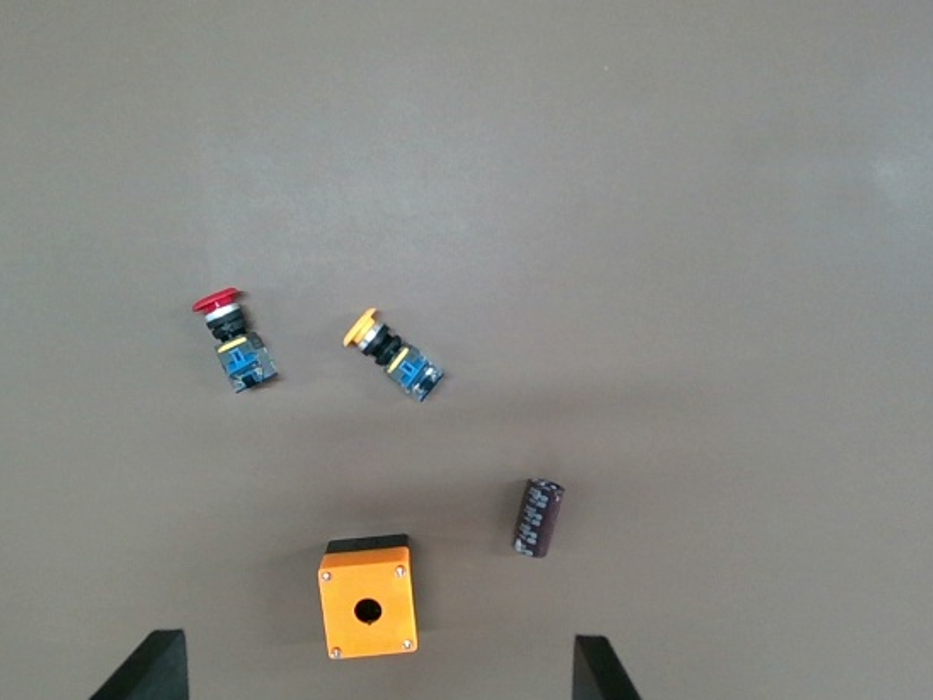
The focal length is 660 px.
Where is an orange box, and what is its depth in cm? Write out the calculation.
Location: (366, 596)
Endpoints: (361, 538), (371, 655)
Apparent span = sqrt((371 - 361)^2 + (655 - 538)^2) = 117 px
Physical span ≈ 9.5 cm
Distance = focal length * physical span / apparent span = 660 * 9.5 / 117 = 53.6 cm
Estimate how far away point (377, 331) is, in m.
0.513
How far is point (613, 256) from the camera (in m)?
0.537
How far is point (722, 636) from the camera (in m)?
0.597
